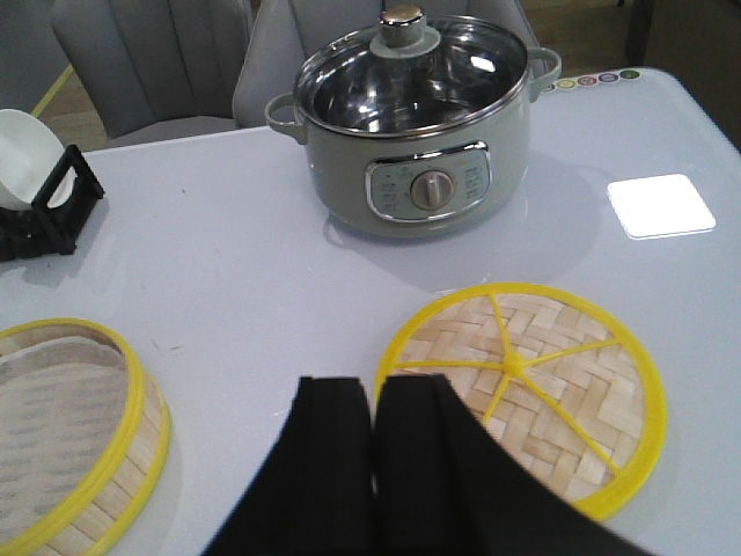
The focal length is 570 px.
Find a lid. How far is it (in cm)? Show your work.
Position in the image: (477, 68)
Edges: (300, 71), (525, 71)
Apparent span = 525 - 300 = 225 px
Actual span ~ 23.3 cm
Depth = focal length * actual span / apparent span = 570 * 23.3 / 225 = 59.0 cm
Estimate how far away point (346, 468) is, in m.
0.087
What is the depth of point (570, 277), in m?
0.551
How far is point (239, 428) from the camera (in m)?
0.484
